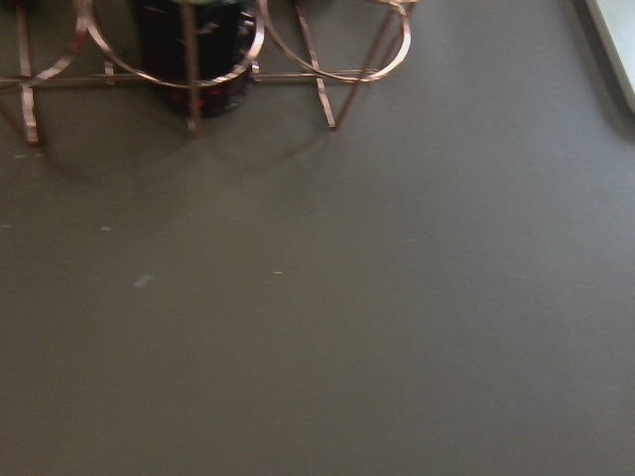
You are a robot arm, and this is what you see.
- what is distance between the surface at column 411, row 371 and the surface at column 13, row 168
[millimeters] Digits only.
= 246
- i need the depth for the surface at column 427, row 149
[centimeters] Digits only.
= 32.1
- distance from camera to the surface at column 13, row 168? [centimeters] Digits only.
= 24.5
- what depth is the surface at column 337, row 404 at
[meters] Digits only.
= 0.253
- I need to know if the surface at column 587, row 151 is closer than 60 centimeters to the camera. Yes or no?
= Yes
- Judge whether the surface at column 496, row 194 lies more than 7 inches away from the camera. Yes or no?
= Yes
